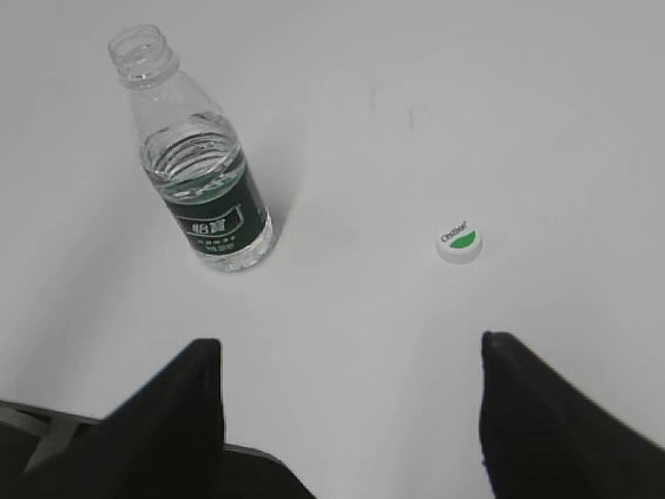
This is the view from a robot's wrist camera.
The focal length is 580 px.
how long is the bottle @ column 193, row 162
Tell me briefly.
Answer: Around 16.2 centimetres, longest side.
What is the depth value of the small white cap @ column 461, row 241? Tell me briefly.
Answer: Roughly 38.7 centimetres.
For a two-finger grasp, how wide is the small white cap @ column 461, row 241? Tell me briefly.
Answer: About 3.1 centimetres.
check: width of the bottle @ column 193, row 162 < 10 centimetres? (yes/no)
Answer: yes
